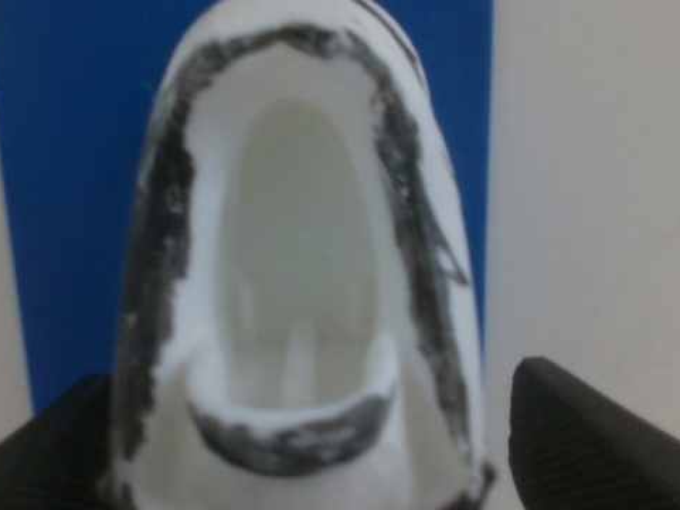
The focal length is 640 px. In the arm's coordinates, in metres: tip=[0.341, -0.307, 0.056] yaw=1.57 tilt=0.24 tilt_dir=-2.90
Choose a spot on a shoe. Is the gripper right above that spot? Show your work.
Shoe: at (301, 213)
Where the gripper would land: (319, 422)
Gap right in the picture ≈ -0.004 m
Gap up in the picture ≈ 0.038 m
Picture right, in the arm's axes = (cos(yaw), sin(yaw)) = (cos(1.57), sin(1.57)) = (0.001, 1.000)
Picture up, in the arm's axes = (-sin(yaw), cos(yaw)) = (-1.000, 0.001)
Move = gap right × picture right + gap up × picture up = -0.004 × (0.001, 1.000) + 0.038 × (-1.000, 0.001) = (-0.038, -0.004) m
Target = tip + move = (0.341, -0.307) + (-0.038, -0.004) = (0.303, -0.311) m
Distance to move = √((-0.038)² + (-0.004)²) = 0.038 m
Lined up (within 0.02 m)? 0.038 ≥ 0.02, so no
